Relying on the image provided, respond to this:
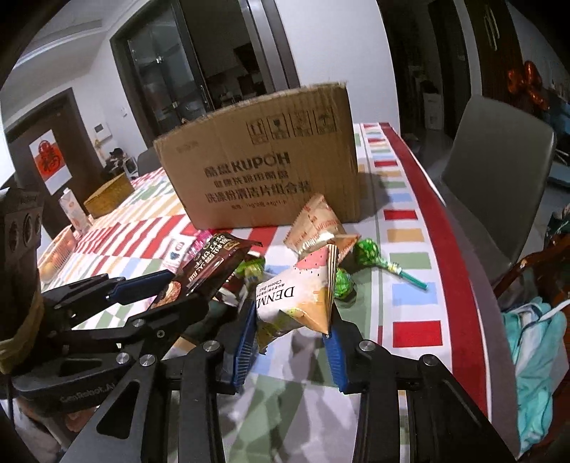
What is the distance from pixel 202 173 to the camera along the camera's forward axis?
23.4cm

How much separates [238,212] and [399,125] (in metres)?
1.37

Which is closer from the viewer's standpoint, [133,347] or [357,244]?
[133,347]

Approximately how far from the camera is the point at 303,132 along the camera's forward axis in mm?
179

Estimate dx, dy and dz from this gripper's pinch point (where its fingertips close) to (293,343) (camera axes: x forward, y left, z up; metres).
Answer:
(0.031, -0.003, -0.040)

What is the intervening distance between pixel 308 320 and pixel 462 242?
0.654ft

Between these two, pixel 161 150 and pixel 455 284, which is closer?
pixel 455 284

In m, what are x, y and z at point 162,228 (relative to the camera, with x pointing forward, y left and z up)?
(0.366, 0.238, 0.031)

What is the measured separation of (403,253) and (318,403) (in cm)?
15.5

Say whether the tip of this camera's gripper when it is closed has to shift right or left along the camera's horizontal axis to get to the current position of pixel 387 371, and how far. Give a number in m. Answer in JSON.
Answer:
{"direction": "right", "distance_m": 0.032}

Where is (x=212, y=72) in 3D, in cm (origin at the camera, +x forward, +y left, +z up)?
(279.7, 132.6, 304.6)

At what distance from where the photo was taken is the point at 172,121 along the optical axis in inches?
61.93

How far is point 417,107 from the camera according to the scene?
8.243 feet

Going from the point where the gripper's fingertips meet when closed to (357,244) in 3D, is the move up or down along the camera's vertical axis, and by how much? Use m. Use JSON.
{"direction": "up", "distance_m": 0.037}

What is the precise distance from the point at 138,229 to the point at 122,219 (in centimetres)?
17.7

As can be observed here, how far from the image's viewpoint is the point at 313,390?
5.03 inches

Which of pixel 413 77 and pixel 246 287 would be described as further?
pixel 413 77

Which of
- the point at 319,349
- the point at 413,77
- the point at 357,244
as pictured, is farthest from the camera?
the point at 413,77

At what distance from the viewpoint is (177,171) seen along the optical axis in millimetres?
238

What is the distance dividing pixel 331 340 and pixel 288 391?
0.08 meters

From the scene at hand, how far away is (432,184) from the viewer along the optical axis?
261mm

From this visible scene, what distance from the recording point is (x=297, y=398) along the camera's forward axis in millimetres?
126

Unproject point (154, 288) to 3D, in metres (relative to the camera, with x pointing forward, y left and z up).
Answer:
(0.142, 0.101, -0.033)

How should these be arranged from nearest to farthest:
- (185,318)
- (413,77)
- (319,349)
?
(185,318) < (319,349) < (413,77)

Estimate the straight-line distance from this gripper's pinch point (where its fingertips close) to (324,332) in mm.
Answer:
47

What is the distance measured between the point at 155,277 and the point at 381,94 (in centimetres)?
144.7

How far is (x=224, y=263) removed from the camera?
0.439 feet
